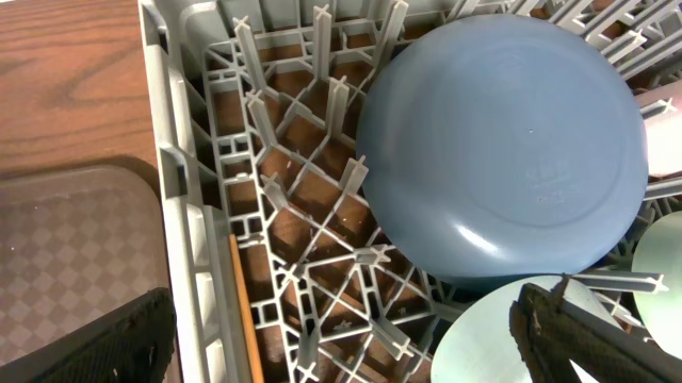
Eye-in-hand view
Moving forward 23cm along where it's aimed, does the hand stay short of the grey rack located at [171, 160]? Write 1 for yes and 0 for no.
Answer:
0
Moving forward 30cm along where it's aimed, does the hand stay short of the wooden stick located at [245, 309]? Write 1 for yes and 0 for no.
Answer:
0
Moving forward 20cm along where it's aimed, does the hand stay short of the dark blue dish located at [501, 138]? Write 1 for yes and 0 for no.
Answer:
0
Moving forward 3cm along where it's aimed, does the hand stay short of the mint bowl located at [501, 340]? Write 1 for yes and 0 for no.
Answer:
1
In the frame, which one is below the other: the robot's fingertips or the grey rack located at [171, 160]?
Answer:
the robot's fingertips
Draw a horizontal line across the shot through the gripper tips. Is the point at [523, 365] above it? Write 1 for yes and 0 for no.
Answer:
0
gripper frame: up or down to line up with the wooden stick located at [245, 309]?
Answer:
down
